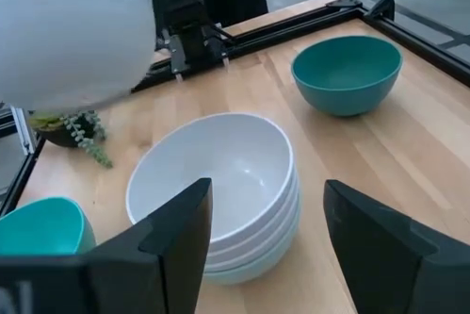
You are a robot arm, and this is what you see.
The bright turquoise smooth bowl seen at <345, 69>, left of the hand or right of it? Easy: right.
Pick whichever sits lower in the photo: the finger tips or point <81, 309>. Point <81, 309> is lower in the photo.
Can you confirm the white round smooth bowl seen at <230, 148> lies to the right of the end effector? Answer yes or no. no
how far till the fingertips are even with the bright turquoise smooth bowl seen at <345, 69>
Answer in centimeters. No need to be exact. About 42 cm, forward only.
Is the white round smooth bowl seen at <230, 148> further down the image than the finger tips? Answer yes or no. No.
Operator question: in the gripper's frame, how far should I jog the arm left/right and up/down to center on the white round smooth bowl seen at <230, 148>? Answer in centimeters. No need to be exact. It's 3 cm left and 7 cm down.
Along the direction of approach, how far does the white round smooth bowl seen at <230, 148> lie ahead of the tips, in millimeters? Approximately 219 mm.
